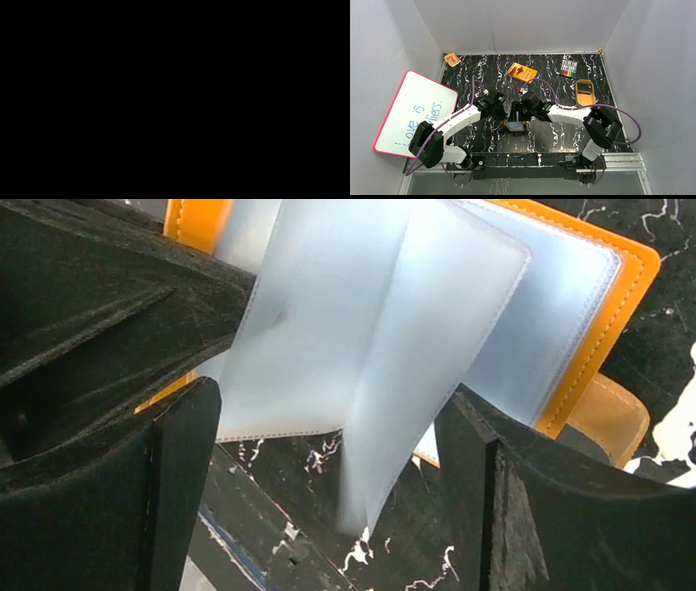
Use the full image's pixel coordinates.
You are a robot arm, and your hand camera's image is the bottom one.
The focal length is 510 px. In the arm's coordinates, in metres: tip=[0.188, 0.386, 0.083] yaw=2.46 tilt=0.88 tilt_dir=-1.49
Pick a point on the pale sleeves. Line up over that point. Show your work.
Pale sleeves: at (379, 303)
Spot straight below the gripper: (348, 378)
Error right in the image ≈ 0.010 m
Error up in the image ≈ 0.025 m
Image right, in the arm's axes = (cos(yaw), sin(yaw)) = (cos(2.46), sin(2.46)) = (-0.777, 0.630)
Image up, in the arm's axes = (-sin(yaw), cos(yaw)) = (-0.630, -0.777)
Move = error right × image right + error up × image up = 0.010 × (-0.777, 0.630) + 0.025 × (-0.630, -0.777) = (-0.024, -0.013) m
New position = tip + move = (0.188, 0.386) + (-0.024, -0.013) = (0.164, 0.373) m
Length of the move = √((-0.024)² + (-0.013)²) = 0.027 m
Already lined up (within 0.02 m)? 0.027 ≥ 0.02, so no
